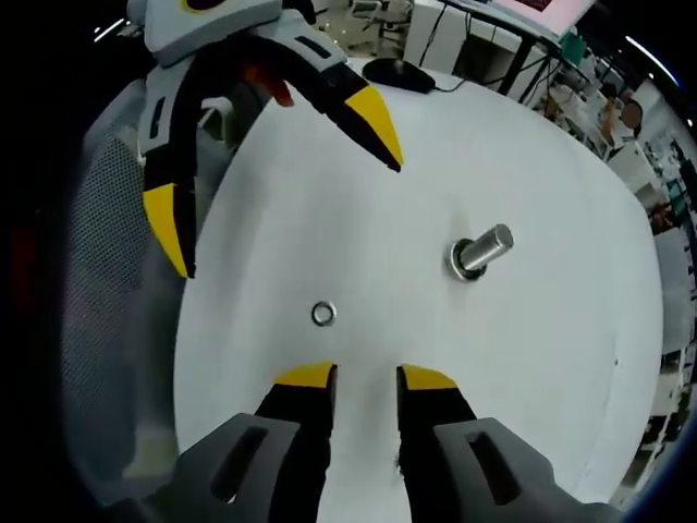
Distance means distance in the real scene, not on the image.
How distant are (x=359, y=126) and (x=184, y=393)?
253mm

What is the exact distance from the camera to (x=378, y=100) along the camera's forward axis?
0.321ft

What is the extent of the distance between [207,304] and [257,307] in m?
0.051

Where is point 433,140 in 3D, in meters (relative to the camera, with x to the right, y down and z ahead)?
(0.089, -0.147, 0.230)

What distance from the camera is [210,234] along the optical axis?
18.7 centimetres

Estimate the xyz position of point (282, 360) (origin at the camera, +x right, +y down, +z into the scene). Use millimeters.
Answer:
(-58, 72, 161)

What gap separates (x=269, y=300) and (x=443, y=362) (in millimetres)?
148

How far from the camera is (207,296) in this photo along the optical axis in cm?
17.1

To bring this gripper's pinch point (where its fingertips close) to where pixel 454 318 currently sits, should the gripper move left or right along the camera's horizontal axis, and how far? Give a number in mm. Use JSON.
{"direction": "right", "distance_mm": 76}

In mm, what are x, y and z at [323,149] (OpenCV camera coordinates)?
(-35, -121, 217)

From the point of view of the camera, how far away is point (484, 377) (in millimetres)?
161

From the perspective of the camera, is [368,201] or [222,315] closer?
[222,315]

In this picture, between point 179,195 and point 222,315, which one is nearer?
point 179,195

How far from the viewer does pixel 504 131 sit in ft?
0.825

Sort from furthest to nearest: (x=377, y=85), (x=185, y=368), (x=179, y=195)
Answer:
(x=377, y=85), (x=185, y=368), (x=179, y=195)

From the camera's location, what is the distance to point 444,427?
5.2cm

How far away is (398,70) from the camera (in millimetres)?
241

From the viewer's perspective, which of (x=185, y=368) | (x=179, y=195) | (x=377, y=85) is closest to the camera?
(x=179, y=195)

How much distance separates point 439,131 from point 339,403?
30.4cm

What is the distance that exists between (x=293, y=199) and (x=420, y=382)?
179 mm

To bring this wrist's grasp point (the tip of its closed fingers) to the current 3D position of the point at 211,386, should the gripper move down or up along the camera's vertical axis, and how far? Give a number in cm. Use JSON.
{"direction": "down", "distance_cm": 4.2}

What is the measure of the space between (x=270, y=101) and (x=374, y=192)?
21.3 centimetres

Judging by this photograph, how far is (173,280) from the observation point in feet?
0.567

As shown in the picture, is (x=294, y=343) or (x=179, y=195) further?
(x=294, y=343)

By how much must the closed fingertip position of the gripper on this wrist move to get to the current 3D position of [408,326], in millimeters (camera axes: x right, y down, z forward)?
(36, -15, 47)

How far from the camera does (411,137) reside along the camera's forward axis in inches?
8.99

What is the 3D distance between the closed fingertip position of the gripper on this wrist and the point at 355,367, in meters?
0.040
